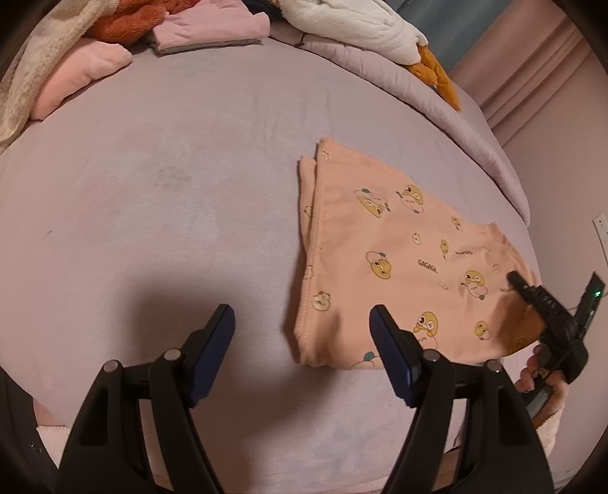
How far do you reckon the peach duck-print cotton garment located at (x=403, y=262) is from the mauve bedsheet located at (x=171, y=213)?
20.2 cm

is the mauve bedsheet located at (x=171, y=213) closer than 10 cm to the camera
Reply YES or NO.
NO

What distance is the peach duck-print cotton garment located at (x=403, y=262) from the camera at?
20.3 cm

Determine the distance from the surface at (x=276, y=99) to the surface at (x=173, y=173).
18.9 cm

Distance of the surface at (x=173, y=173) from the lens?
16.9 cm

